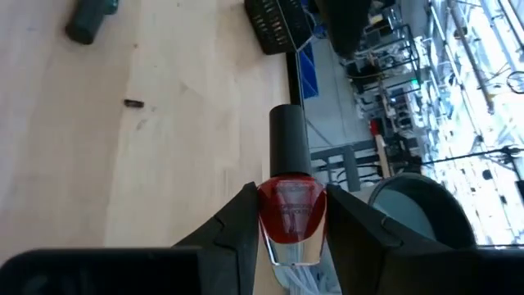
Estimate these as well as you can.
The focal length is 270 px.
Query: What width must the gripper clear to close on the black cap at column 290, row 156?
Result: 1.5 cm
